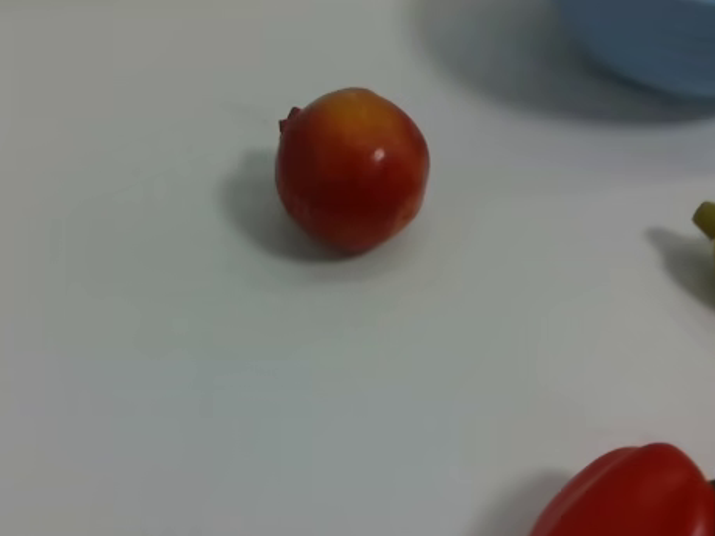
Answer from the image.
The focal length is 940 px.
<question>Tell me which of point (x=439, y=180) and point (x=163, y=358) sits nearer to the lens.
[1] point (x=163, y=358)
[2] point (x=439, y=180)</question>
<answer>[1] point (x=163, y=358)</answer>
<question>What depth does the camera see point (x=673, y=258) at?
[1] 34.6 inches
[2] 9.9 inches
[3] 64.5 inches
[4] 18.5 inches</question>
<answer>[4] 18.5 inches</answer>
<question>Report the depth value at point (x=221, y=434).
[1] 15.4 inches
[2] 31.2 inches</question>
<answer>[1] 15.4 inches</answer>
